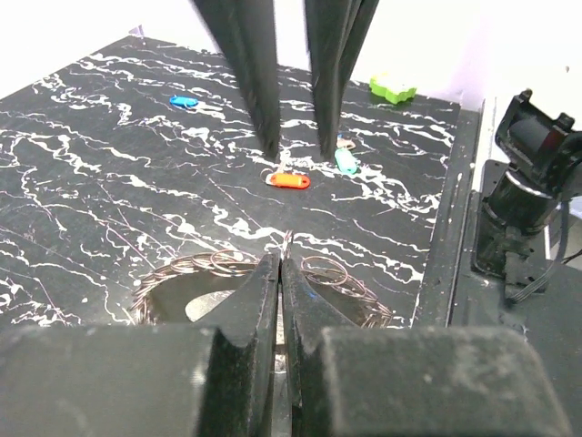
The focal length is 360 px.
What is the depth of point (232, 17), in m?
0.11
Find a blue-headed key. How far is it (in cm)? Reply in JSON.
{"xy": [183, 101], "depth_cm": 58.2}
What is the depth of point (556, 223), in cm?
40.5
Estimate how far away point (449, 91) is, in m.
0.62
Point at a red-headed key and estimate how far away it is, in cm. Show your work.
Pixel: (288, 181)
Opposite edges: (265, 179), (310, 182)
Size in pixels = √((310 - 265)² + (182 - 179)²) = 45 px
Physical size ≈ 5.7 cm
Distance from the camera = focal length · physical size / size in pixels = 360 · 5.7 / 45 = 45.6 cm
